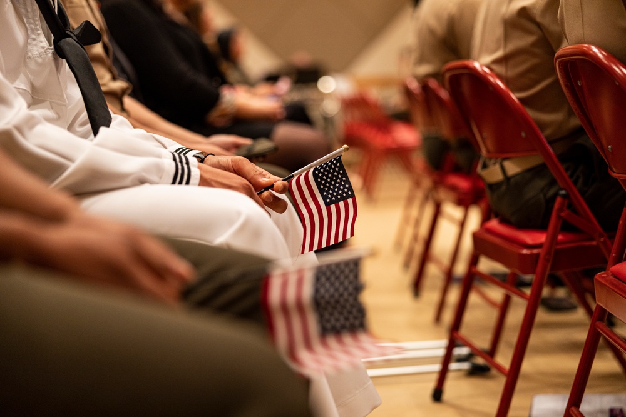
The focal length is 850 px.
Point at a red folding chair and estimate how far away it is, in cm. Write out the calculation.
Position in the image: (446, 189)
Edges: (437, 322), (446, 91)
Size in the image = √((446 - 437)² + (322 - 91)²) = 231 px
True size ≈ 72.4 cm
Depth = focal length × true size / size in the image = 850 × 72.4 / 231 = 266.4 cm
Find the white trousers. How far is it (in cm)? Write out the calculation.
Position in the image: (203, 218)
Edges: (83, 197), (301, 237)
Size in the image = √((301 - 83)² + (237 - 197)²) = 222 px
True size ≈ 35.5 cm
Depth = focal length × true size / size in the image = 850 × 35.5 / 222 = 135.9 cm
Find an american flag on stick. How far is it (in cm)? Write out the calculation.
Position in the image: (320, 316)
Edges: (292, 269), (350, 366)
Size in the image = √((350 - 292)² + (366 - 269)²) = 113 px
True size ≈ 16.0 cm
Depth = focal length × true size / size in the image = 850 × 16.0 / 113 = 120.4 cm
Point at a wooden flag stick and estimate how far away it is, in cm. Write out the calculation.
Position in the image: (309, 167)
Edges: (256, 194), (347, 147)
Size in the image = √((347 - 256)² + (194 - 147)²) = 102 px
True size ≈ 19.4 cm
Depth = focal length × true size / size in the image = 850 × 19.4 / 102 = 161.7 cm
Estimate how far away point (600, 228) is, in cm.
176.5
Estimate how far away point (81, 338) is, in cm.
110.0
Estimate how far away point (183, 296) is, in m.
1.184
